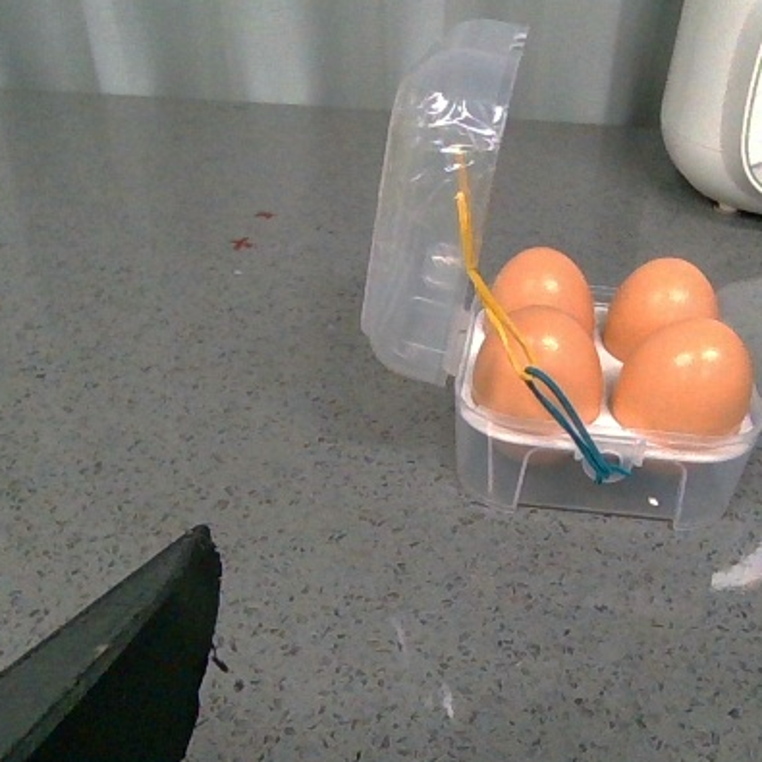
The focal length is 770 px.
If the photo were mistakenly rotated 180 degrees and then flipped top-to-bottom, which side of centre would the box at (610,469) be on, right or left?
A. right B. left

B. left

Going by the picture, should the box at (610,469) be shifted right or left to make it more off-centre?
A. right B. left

A. right

